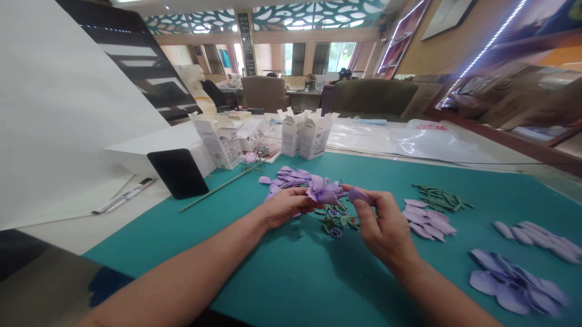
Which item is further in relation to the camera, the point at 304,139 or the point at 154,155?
the point at 304,139

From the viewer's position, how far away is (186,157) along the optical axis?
34.7 centimetres

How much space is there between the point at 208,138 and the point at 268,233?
1.183 ft

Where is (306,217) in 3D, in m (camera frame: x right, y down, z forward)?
(0.039, 0.168, 0.336)

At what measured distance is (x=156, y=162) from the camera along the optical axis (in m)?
0.33

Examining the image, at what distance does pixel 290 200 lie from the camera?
0.826 feet

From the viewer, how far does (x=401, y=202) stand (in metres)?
0.39

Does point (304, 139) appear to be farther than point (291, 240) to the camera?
Yes

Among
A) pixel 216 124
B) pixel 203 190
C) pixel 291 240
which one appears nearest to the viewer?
pixel 291 240

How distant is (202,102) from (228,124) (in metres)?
0.64

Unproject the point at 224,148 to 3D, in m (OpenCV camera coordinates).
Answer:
(-0.199, -0.062, 0.434)

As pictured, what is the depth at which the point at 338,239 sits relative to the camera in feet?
0.97

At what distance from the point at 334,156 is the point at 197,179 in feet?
1.62

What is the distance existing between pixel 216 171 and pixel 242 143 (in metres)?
0.16

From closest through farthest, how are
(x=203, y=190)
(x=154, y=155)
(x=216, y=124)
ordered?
(x=154, y=155) → (x=203, y=190) → (x=216, y=124)

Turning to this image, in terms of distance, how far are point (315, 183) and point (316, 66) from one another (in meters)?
6.74

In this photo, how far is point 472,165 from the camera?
0.57 m

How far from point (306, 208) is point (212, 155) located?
368mm

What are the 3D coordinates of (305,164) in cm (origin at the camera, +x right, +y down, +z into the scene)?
(5.9, 0.4, 56.4)

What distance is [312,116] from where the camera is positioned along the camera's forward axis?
46.9 centimetres

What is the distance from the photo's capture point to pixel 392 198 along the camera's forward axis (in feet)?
0.63

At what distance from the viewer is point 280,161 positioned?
0.56 meters
